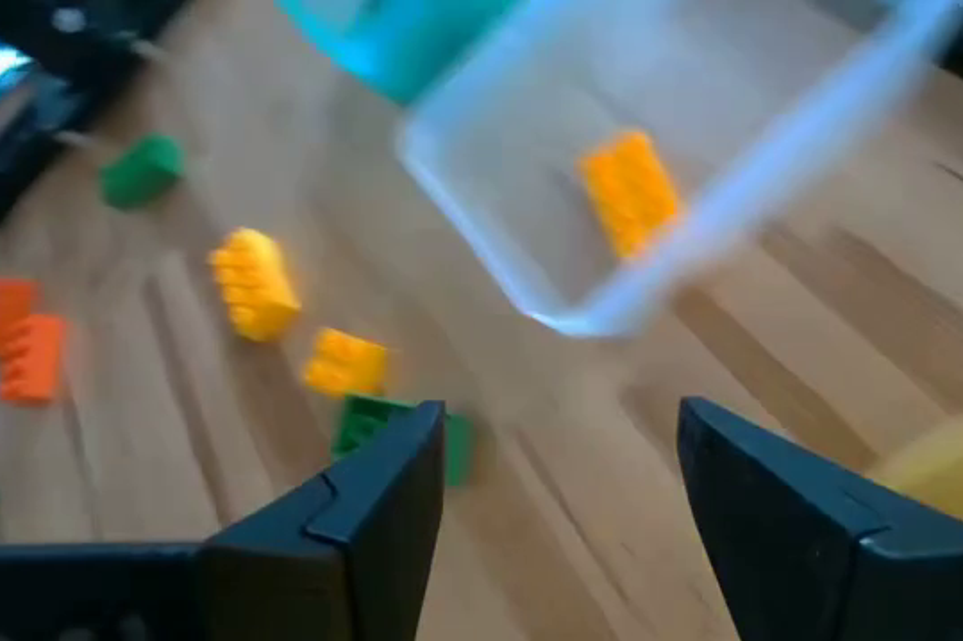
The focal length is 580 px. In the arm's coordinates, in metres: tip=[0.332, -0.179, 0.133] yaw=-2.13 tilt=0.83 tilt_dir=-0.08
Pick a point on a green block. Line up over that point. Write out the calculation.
Green block: pixel (147, 170)
Going straight down, the gripper lands at: (698, 483)
Gap right in the image ≈ -0.369 m
Gap up in the image ≈ 0.233 m
Image right, in the arm's axes = (cos(yaw), sin(yaw)) = (cos(-2.13), sin(-2.13)) = (-0.531, -0.848)
Image up, in the arm's axes = (-sin(yaw), cos(yaw)) = (0.848, -0.531)
Move = gap right × image right + gap up × image up = -0.369 × (-0.531, -0.848) + 0.233 × (0.848, -0.531) = (0.394, 0.189) m
Target = tip + move = (0.332, -0.179) + (0.394, 0.189) = (0.726, 0.010) m
Length of the move = √(0.394² + 0.189²) = 0.437 m
Lined up before the move (within 0.02 m)? 0.437 ≥ 0.02, so no
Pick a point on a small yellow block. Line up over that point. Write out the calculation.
Small yellow block: pixel (245, 261)
Going straight down, the gripper lands at: (698, 483)
Gap right in the image ≈ -0.243 m
Gap up in the image ≈ 0.132 m
Image right, in the arm's axes = (cos(yaw), sin(yaw)) = (cos(-2.13), sin(-2.13)) = (-0.531, -0.848)
Image up, in the arm's axes = (-sin(yaw), cos(yaw)) = (0.848, -0.531)
Move = gap right × image right + gap up × image up = -0.243 × (-0.531, -0.848) + 0.132 × (0.848, -0.531) = (0.241, 0.136) m
Target = tip + move = (0.332, -0.179) + (0.241, 0.136) = (0.573, -0.043) m
Length of the move = √(0.241² + 0.136²) = 0.277 m
Lined up before the move (within 0.02 m)? 0.277 ≥ 0.02, so no
